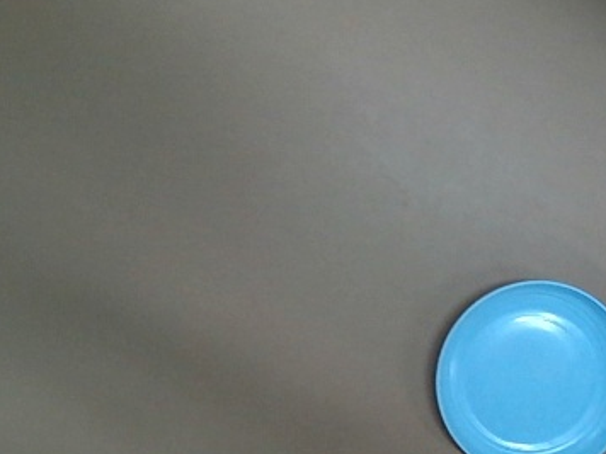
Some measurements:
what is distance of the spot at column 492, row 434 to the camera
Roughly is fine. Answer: 0.64 m
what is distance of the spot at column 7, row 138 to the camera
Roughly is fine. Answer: 0.68 m
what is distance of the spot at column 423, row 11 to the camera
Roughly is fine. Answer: 0.65 m
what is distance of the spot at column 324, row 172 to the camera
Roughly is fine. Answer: 0.66 m
